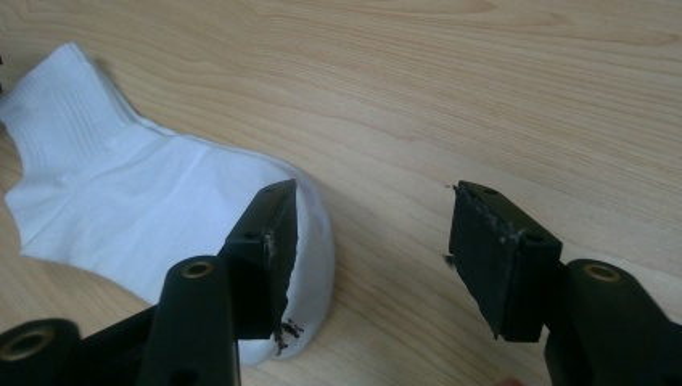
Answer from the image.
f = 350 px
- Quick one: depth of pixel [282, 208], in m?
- ~0.086 m
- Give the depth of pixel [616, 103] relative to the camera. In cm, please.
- ~15.5 cm
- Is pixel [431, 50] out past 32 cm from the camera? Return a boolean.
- False
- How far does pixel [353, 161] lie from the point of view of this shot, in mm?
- ~175 mm
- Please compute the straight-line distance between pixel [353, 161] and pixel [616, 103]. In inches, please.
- ~4.8 in
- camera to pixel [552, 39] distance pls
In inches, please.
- ~7.0 in
